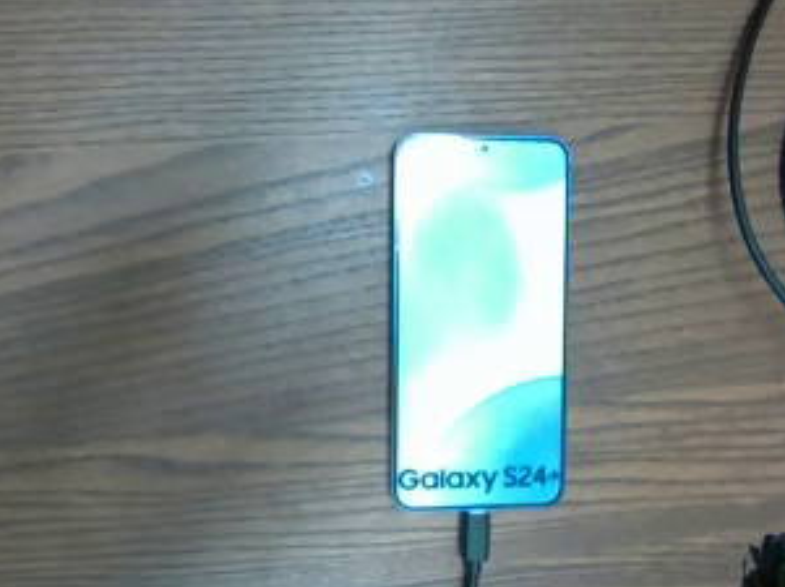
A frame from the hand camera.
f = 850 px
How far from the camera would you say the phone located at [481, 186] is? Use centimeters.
Approx. 35.5 centimeters
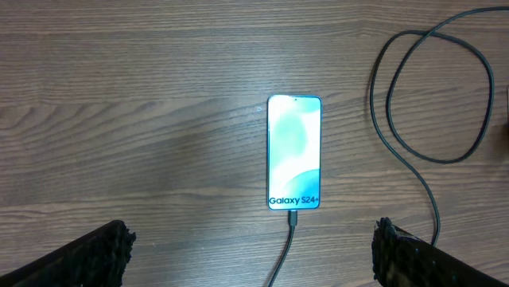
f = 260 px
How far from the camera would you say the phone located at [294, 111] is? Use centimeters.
Approx. 35.5 centimeters
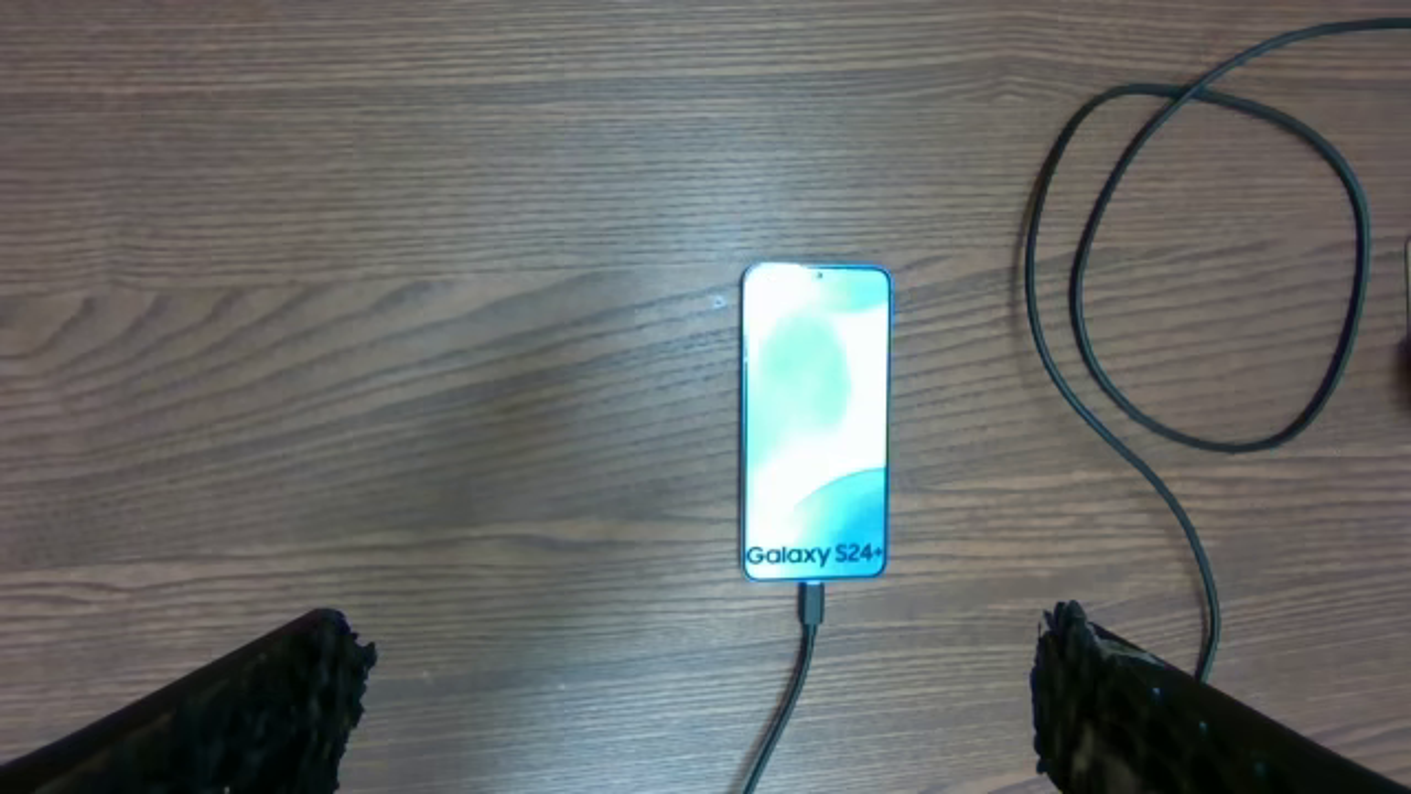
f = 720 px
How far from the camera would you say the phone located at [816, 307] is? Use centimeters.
Approx. 35.5 centimeters
